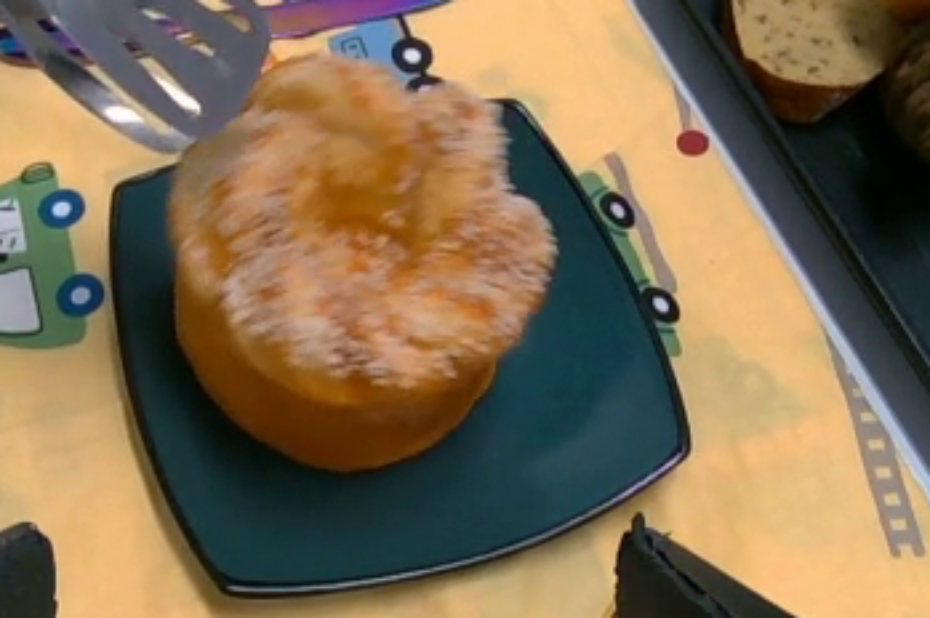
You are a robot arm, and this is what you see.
The TCP must translate sideways to align with the teal plate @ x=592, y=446, by 7.8 centimeters to the right.
Projected onto the approach axis, the distance from the fingertips to the bread comes to 15.3 centimeters.
